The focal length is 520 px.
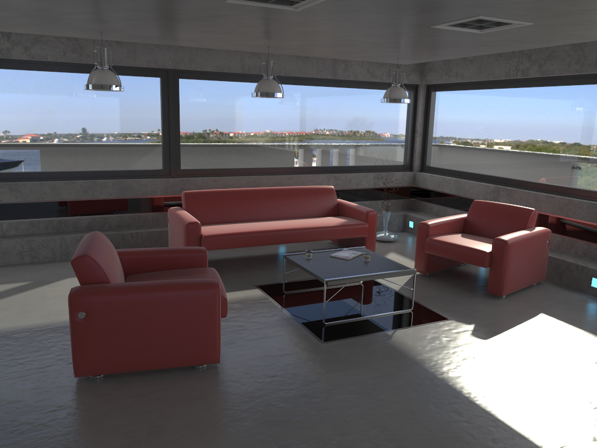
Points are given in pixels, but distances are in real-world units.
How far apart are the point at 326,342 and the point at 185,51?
15.2 ft

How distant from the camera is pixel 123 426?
3.14 metres

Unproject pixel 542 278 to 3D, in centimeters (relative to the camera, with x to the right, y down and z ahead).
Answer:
(287, 64, 609)

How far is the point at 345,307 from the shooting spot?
523 cm

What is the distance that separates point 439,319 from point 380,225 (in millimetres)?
3766

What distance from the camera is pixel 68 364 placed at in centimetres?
390

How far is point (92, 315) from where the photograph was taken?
11.6 feet

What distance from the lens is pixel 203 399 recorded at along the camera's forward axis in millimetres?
3463

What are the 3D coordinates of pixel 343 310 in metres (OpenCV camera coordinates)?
(0.44, 0.86, 5.13)

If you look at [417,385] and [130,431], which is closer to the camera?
[130,431]

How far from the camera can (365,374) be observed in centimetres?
386

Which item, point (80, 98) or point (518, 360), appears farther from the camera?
point (80, 98)

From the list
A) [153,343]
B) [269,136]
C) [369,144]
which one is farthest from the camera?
[369,144]

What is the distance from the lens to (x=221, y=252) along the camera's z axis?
7.14 m

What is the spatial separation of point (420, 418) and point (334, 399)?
577 millimetres

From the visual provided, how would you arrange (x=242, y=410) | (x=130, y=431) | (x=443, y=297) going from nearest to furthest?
(x=130, y=431), (x=242, y=410), (x=443, y=297)

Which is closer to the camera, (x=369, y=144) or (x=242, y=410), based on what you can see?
(x=242, y=410)

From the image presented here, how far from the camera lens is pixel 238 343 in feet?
14.2

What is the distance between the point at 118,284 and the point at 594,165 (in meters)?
5.64

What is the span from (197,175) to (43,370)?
4155 millimetres

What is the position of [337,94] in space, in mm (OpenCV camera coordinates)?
(624, -2077, 8316)

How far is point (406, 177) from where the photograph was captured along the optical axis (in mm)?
9036

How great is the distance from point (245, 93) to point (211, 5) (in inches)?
155
